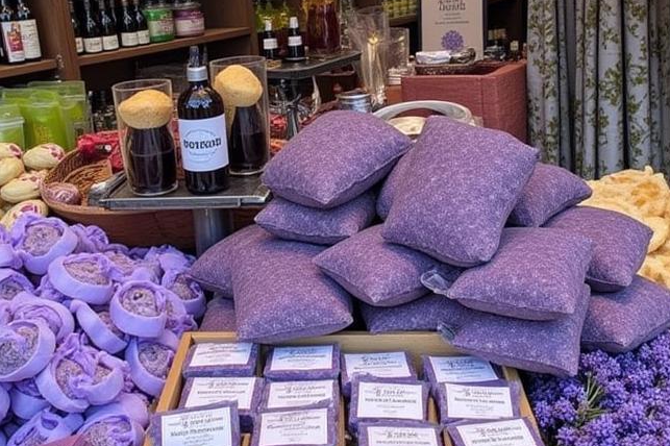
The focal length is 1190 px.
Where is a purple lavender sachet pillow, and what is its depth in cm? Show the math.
Position in the image: (522, 276)
Edges: (430, 289), (591, 258)
Size in pixels = √((591 - 430)² + (289 - 258)²) = 164 px
Real size ≈ 14.3 cm
Depth = focal length · real size / size in pixels = 1190 · 14.3 / 164 = 103.8 cm
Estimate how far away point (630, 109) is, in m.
2.441
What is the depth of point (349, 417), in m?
1.013
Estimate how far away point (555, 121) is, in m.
2.559
